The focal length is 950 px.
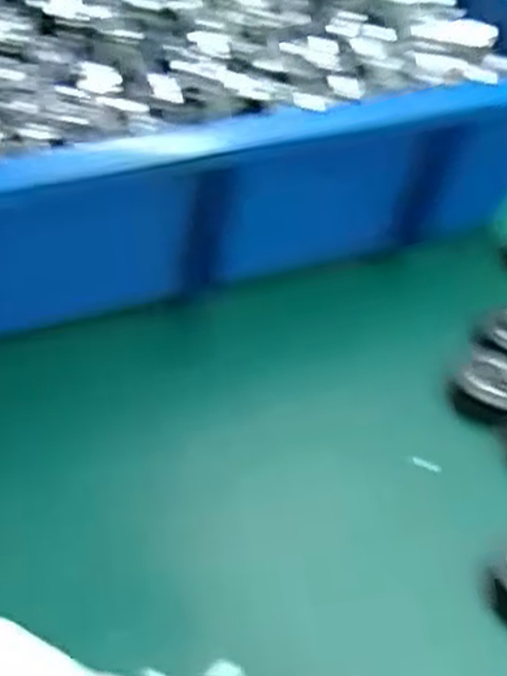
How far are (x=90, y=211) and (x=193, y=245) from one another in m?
0.067

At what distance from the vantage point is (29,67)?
0.532 meters

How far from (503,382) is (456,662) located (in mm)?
138

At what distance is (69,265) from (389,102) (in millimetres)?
169

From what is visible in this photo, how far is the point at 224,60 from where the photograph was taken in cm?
53.7

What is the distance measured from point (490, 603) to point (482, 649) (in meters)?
0.019

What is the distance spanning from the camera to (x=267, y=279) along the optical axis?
519 millimetres

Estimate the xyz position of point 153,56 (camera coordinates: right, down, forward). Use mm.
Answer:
(-58, -161, 537)

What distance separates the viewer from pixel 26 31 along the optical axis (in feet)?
1.810

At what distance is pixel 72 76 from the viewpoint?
514 millimetres

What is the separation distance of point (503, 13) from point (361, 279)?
0.199 meters

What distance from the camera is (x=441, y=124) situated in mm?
467

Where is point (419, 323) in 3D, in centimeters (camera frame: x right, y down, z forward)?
(8.5, -0.8, 50.6)

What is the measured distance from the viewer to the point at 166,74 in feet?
1.743

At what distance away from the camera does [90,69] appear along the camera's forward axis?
1.690 ft

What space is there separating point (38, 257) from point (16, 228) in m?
0.029

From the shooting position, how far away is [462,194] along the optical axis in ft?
1.905

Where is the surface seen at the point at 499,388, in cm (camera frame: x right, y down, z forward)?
(11.7, 2.4, 47.4)
